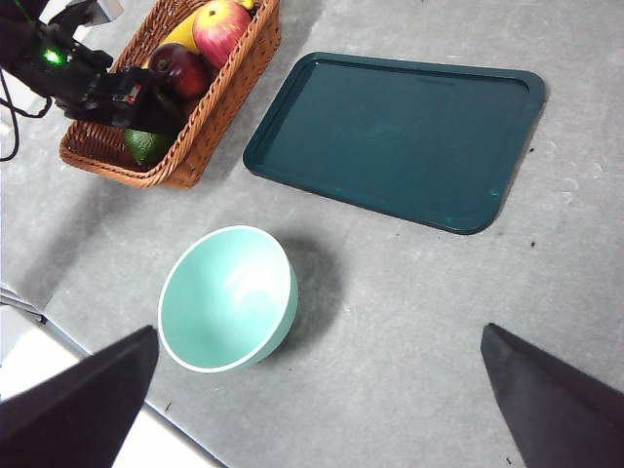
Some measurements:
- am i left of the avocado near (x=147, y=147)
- nope
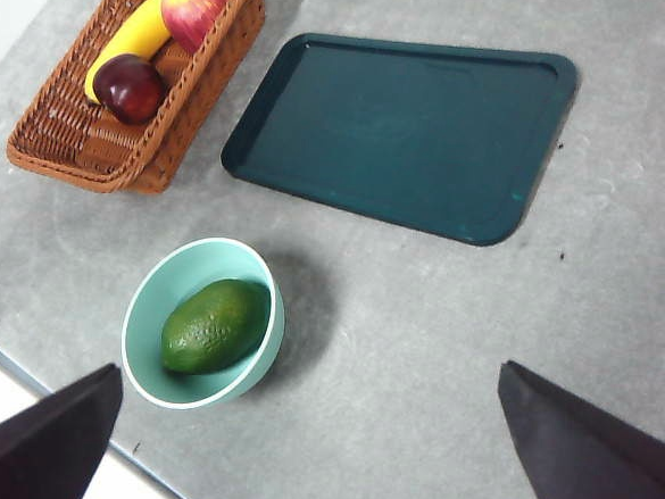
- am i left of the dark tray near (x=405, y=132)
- yep
